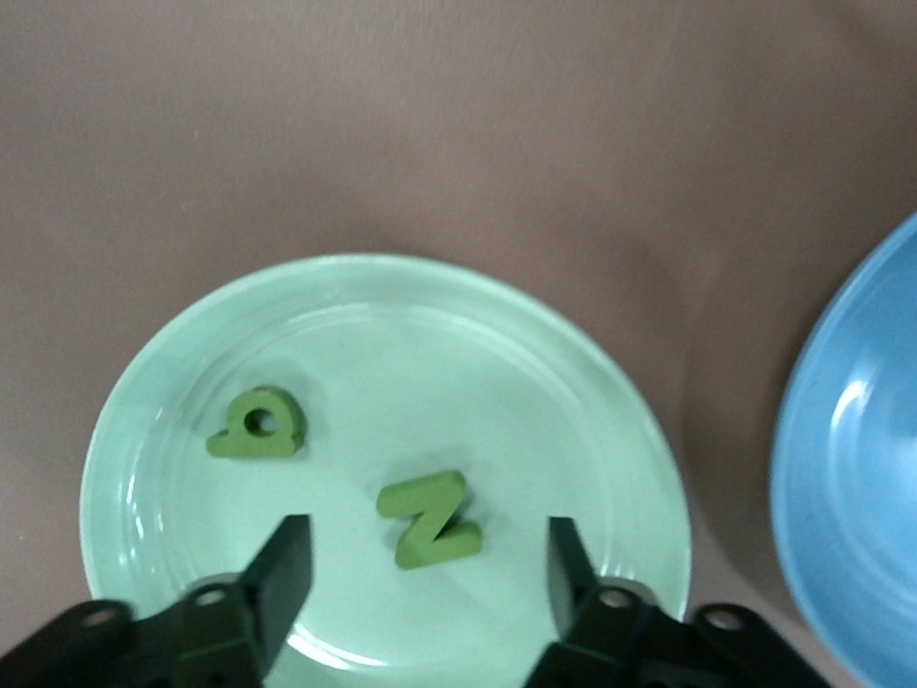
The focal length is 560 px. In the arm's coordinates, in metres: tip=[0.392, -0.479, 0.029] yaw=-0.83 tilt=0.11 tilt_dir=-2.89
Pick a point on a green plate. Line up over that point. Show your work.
Green plate: at (421, 366)
Spot straight below the gripper: (436, 522)
Offset right in the image ≈ -0.004 m
Offset up in the image ≈ 0.051 m
Image right, in the arm's axes = (cos(yaw), sin(yaw)) = (cos(-0.83), sin(-0.83)) = (0.675, -0.738)
Image up, in the arm's axes = (-sin(yaw), cos(yaw)) = (0.738, 0.675)
Move = offset right * image right + offset up * image up = -0.004 * (0.675, -0.738) + 0.051 * (0.738, 0.675) = (0.035, 0.037) m
New position = tip + move = (0.392, -0.479) + (0.035, 0.037) = (0.427, -0.442) m
Distance to move = sqrt(0.035^2 + 0.037^2) = 0.051 m
Lined up to begin with (within 0.02 m)? 0.051 >= 0.02, so no
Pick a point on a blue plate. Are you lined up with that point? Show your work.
Blue plate: at (846, 450)
Spot straight below the gripper: (436, 522)
Offset right in the image ≈ 0.135 m
Offset up in the image ≈ 0.023 m
Image right, in the arm's axes = (cos(yaw), sin(yaw)) = (cos(-0.83), sin(-0.83)) = (0.675, -0.738)
Image up, in the arm's axes = (-sin(yaw), cos(yaw)) = (0.738, 0.675)
Move = offset right * image right + offset up * image up = 0.135 * (0.675, -0.738) + 0.023 * (0.738, 0.675) = (0.108, -0.084) m
New position = tip + move = (0.392, -0.479) + (0.108, -0.084) = (0.500, -0.563) m
Distance to move = sqrt(0.108^2 + (-0.084)^2) = 0.137 m
Lined up (within 0.02 m)? 0.137 >= 0.02, so no
